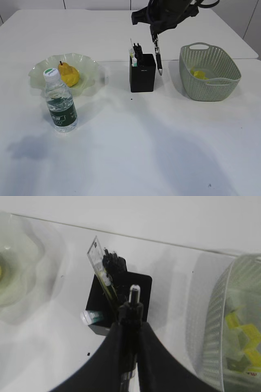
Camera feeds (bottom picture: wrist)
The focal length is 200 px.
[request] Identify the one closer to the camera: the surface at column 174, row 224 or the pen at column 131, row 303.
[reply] The pen at column 131, row 303 is nearer the lens.
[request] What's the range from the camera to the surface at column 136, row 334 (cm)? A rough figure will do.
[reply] That's 11 cm.
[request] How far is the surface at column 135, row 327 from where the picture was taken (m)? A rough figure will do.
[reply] 0.11 m, roughly.
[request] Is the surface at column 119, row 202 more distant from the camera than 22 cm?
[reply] Yes.
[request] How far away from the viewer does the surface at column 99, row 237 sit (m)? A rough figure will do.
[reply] Approximately 0.40 m.
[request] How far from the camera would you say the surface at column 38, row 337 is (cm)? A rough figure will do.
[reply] Estimated at 33 cm.
